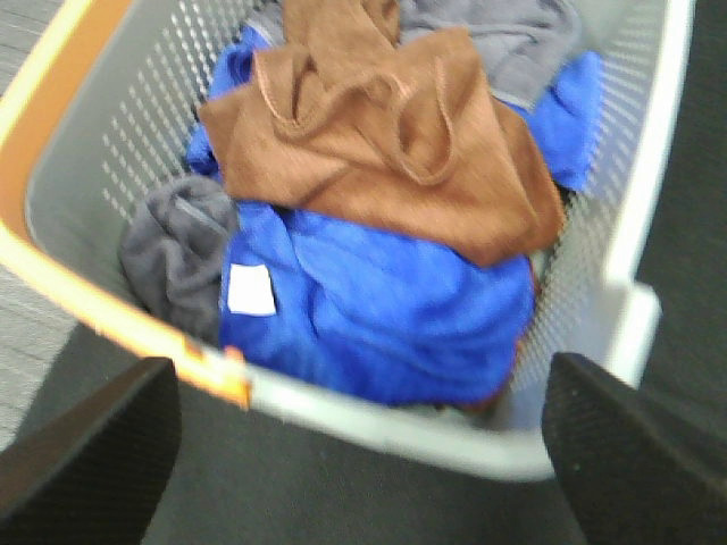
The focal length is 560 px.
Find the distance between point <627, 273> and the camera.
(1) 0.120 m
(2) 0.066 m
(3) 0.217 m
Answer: (3) 0.217 m
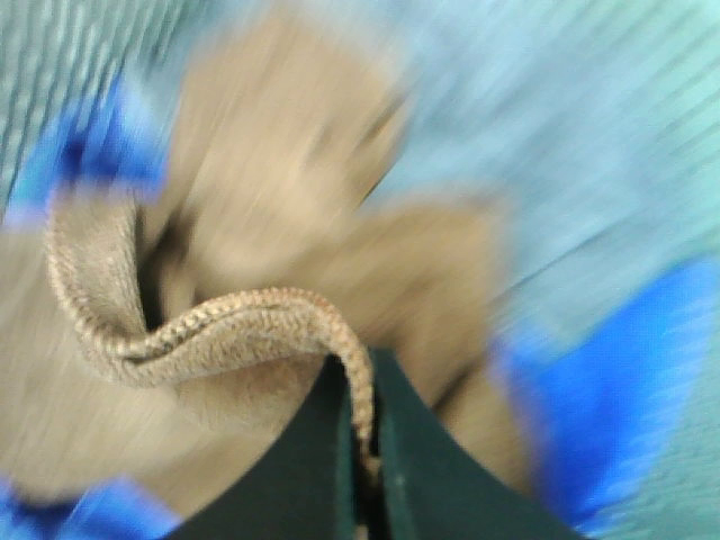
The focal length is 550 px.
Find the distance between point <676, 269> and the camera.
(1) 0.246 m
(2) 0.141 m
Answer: (1) 0.246 m
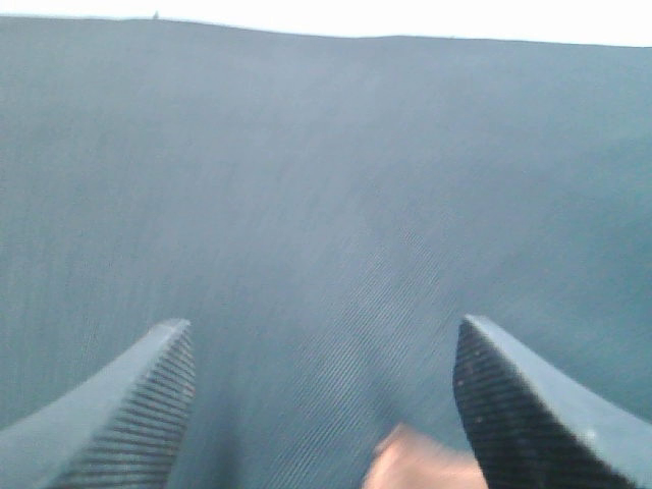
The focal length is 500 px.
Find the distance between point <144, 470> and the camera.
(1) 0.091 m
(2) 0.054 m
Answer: (1) 0.091 m
